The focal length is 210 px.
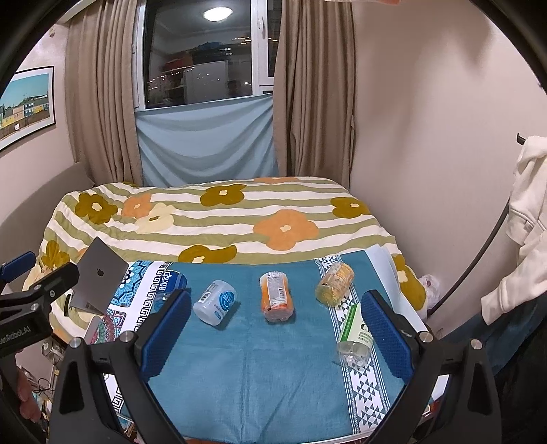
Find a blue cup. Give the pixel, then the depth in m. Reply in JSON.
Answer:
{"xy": [169, 283], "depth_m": 0.375}

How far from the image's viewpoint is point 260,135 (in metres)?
1.450

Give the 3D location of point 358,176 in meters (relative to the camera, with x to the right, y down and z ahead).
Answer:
(0.586, -0.393, 1.342)

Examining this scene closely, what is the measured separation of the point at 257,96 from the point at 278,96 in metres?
0.200

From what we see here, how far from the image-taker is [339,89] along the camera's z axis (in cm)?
114.6

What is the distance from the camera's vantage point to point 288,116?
1.290 meters

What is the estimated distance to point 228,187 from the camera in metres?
1.220

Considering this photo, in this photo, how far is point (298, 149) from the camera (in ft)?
4.652

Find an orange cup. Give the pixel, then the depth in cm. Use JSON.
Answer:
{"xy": [276, 296], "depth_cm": 36.1}

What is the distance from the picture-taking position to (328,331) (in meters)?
0.354

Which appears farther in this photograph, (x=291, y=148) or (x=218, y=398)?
(x=291, y=148)

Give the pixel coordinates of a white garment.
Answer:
[526, 205]

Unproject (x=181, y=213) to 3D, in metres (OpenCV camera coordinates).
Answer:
(-0.486, -0.102, 1.028)

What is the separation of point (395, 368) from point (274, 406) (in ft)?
0.922

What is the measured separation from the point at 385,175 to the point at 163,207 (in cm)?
126.5

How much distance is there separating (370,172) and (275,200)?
64.0 cm

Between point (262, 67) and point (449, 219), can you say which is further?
point (262, 67)

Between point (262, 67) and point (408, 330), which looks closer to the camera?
point (408, 330)

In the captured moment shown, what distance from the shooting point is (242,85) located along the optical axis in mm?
1242

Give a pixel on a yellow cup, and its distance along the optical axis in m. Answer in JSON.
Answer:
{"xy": [335, 282], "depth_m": 0.382}

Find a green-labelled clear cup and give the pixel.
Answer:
(354,331)

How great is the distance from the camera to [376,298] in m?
0.098

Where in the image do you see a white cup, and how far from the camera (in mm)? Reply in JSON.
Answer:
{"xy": [215, 302], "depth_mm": 350}
